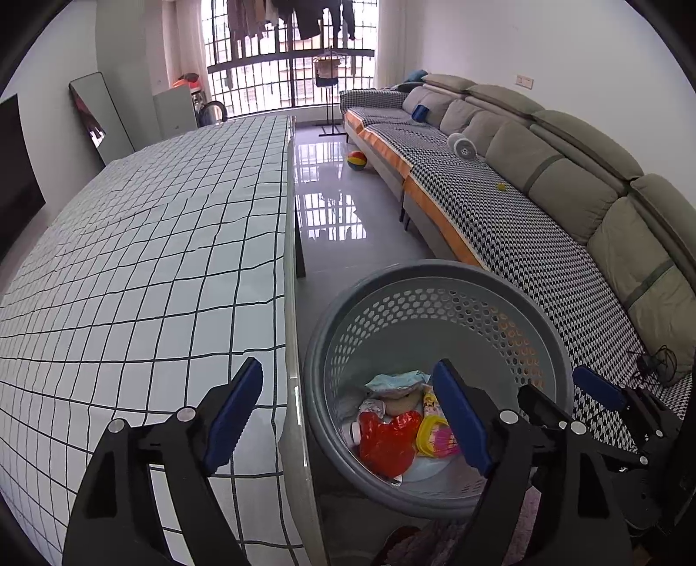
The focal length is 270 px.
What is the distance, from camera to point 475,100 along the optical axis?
4.773ft

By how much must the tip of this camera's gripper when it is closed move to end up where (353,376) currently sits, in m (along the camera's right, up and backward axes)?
(0.007, -0.078, -0.213)

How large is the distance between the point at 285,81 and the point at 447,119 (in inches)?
100.54

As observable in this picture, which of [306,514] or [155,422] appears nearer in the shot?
[306,514]

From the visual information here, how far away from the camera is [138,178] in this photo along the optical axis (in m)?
0.47

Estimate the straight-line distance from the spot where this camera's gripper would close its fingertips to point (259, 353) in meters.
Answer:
0.09

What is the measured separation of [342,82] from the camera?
9.634 ft

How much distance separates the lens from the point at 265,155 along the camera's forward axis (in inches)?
18.40

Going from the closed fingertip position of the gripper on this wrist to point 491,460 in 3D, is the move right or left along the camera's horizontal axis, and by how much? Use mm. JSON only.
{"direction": "right", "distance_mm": 41}

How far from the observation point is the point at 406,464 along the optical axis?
1.041ft

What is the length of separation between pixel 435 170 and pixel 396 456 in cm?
111.9

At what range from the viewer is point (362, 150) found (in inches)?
79.57

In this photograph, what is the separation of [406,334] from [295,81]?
3913 mm

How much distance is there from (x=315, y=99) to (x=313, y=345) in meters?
3.97

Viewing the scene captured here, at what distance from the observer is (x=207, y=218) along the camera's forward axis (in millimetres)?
314

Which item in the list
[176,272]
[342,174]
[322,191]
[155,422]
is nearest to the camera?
[155,422]

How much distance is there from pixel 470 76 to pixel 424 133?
1.03m

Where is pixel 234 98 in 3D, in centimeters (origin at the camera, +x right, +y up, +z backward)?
(-158.8, 269.5, -275.0)

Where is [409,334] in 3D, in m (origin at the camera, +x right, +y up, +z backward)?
(0.085, -0.060, -0.361)

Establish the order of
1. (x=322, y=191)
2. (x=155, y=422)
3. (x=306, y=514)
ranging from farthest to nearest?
(x=322, y=191), (x=155, y=422), (x=306, y=514)

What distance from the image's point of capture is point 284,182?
1.231 feet

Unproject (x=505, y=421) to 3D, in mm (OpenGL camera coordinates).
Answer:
(50, -42, -67)

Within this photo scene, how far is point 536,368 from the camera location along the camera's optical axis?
23.7cm

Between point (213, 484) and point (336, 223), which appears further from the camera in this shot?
point (336, 223)

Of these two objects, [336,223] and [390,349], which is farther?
[336,223]

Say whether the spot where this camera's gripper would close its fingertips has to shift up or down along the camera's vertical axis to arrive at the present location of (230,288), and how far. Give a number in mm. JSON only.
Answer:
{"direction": "up", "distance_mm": 37}

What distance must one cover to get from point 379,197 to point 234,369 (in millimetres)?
1796
